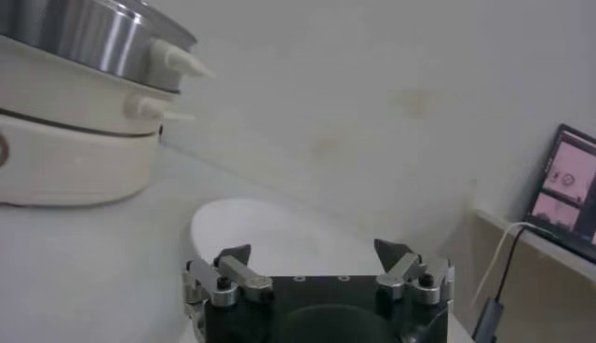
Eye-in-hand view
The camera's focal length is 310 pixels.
How far off is the handle at (x=170, y=57) from whoever took this picture? Give it in centimetres. Round it. Format: JSON
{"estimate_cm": 31}
Actual length of the handle at (x=170, y=57), please. Give it in centimetres. Round it. Format: JSON
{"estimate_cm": 7}
Is the handle at (x=170, y=57)'s width bigger than 5 cm? Format: JSON
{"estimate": false}
